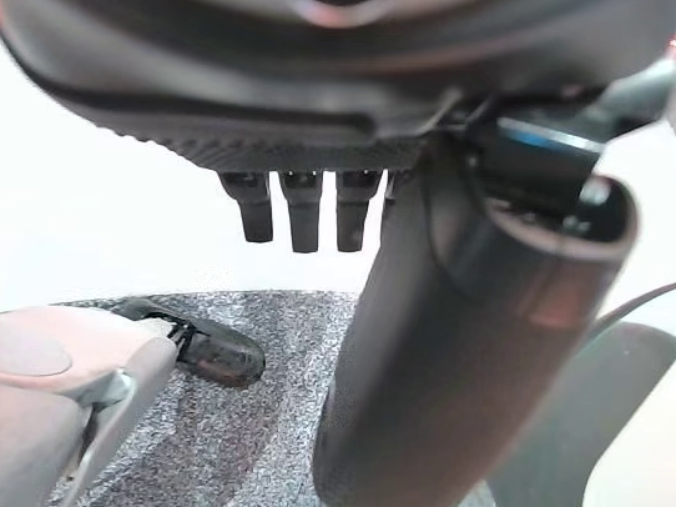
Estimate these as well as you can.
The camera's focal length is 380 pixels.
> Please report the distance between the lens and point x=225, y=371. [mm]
459
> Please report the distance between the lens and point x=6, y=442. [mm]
112
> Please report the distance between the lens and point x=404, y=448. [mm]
68
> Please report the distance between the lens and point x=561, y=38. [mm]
46
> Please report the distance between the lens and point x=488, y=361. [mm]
55
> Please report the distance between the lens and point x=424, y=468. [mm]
70
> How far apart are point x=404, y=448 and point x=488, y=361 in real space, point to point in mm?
25
